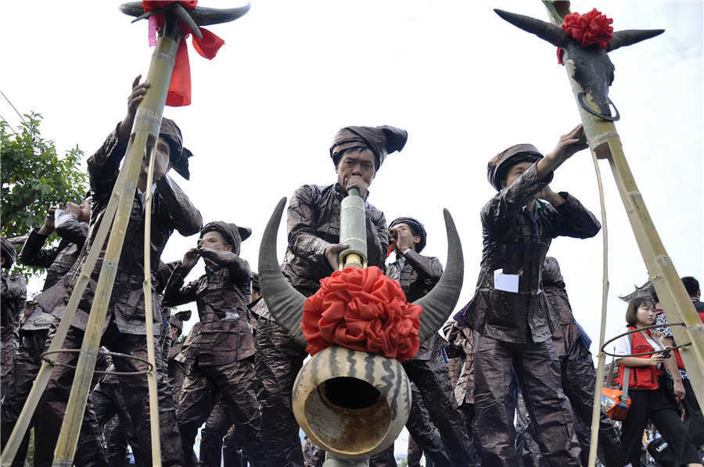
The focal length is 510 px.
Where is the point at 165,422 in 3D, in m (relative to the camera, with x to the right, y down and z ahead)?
(-1.30, 1.32, 3.58)

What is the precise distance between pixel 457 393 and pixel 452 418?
9.02 feet

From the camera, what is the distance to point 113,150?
3.35 metres

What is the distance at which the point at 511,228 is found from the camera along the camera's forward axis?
4.25 m

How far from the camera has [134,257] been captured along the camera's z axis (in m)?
3.86

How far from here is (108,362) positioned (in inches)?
216

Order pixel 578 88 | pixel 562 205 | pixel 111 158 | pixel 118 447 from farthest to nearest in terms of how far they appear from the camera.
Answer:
pixel 118 447 > pixel 562 205 > pixel 111 158 > pixel 578 88

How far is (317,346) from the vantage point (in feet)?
7.55

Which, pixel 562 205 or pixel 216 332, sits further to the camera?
pixel 216 332

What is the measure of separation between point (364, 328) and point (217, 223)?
4.53 m

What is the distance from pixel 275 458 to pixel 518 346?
6.69 feet

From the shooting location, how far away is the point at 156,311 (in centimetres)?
399

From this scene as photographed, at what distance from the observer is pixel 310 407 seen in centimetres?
223

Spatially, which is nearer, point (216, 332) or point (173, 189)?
point (173, 189)

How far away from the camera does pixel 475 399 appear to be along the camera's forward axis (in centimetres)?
412

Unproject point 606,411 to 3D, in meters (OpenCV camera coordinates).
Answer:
(2.51, 1.76, 5.07)

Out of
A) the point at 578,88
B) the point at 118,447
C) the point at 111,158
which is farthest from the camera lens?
the point at 118,447

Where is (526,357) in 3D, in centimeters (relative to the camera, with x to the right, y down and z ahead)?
(140, 99, 413)

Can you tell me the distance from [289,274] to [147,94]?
1814 mm

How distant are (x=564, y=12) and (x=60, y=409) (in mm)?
4110

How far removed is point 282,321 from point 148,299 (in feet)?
2.92

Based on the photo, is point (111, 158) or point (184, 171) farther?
point (184, 171)

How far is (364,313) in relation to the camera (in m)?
2.16
